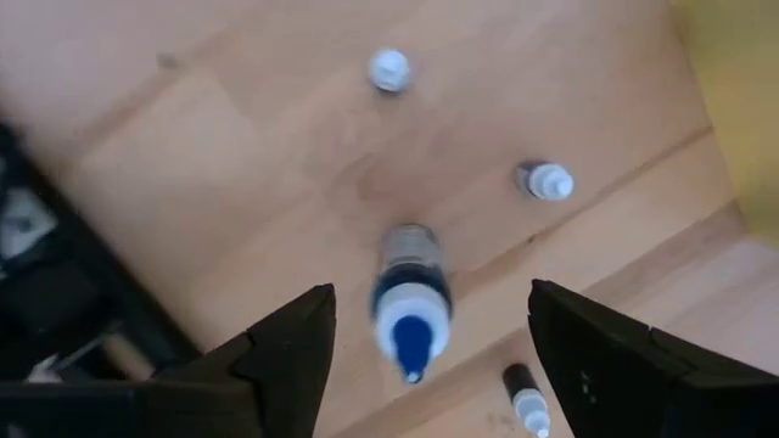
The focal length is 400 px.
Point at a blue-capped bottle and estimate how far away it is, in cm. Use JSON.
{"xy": [412, 298], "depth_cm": 14.8}
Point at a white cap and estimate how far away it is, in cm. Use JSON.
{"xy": [391, 71], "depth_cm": 19.1}
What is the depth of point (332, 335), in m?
0.100
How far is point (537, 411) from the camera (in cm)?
22.1
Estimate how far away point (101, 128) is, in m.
0.227
